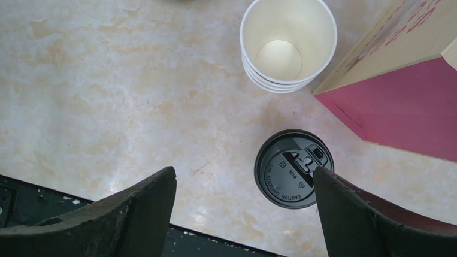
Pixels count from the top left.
If I wanted my jaws lined up with the cup at <287, 30>, how far would I slide sideways? (Unit: inches) Answer in JSON. Use signs: + is left.
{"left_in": -1.9}
Figure out whether the lid at <293, 152> lies left or right of the hand. Answer in JSON.
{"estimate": "right"}
Along the gripper's forward direction, how far do the fingertips have left to the cup at <287, 30>? (Unit: inches) Answer in JSON.
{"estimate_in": 8.5}
